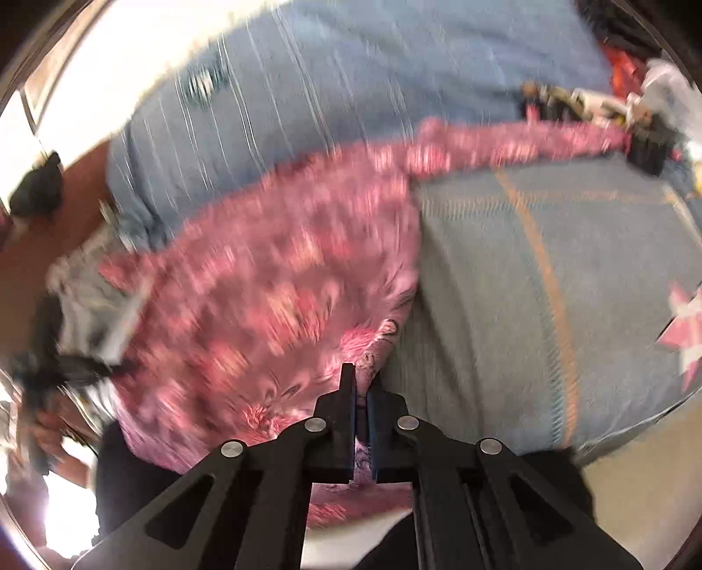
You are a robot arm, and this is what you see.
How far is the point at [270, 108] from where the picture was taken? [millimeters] Around 437 millimeters
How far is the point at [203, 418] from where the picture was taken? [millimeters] Around 172 millimeters
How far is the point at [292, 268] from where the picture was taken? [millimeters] Around 232 millimeters
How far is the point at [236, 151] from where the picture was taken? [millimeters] Around 493 millimeters
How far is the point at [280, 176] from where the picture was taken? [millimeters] Around 466 millimeters
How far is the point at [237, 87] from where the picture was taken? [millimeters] Around 411 millimeters
